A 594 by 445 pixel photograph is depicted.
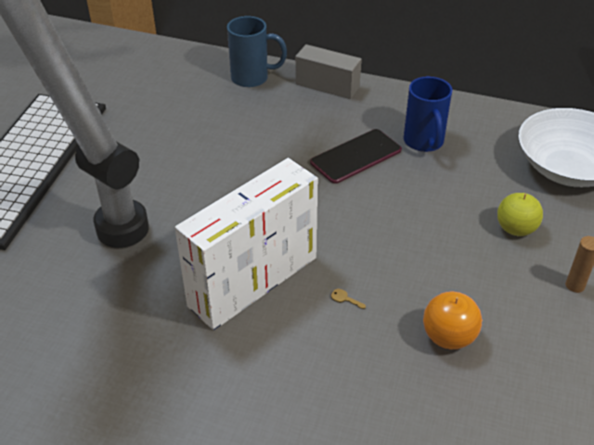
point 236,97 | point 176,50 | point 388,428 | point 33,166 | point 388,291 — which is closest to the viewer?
point 388,428

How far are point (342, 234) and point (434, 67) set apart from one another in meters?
1.78

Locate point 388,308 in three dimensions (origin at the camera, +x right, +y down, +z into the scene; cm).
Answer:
(12.4, 11.7, 106.6)

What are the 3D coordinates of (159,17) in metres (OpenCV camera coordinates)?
(-0.538, -0.803, 3.062)

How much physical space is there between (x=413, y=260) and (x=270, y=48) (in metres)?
1.92

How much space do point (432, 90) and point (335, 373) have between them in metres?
0.54

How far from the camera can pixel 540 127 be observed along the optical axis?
130.1cm

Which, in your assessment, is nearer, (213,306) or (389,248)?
(213,306)

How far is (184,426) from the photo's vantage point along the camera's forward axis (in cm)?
93.7

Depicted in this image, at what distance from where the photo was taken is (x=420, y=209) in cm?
120.7

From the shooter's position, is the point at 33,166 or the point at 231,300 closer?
the point at 231,300

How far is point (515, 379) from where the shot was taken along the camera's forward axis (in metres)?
0.98

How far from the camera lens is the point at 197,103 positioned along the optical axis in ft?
4.61

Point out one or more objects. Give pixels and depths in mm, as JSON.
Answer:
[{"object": "keyboard", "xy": [32, 162], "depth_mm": 1267}, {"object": "box", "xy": [248, 242], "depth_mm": 989}]

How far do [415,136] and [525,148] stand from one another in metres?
0.18

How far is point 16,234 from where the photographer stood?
1.17 meters

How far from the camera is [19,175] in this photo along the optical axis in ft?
4.07

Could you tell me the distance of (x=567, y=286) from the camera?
108.9 cm
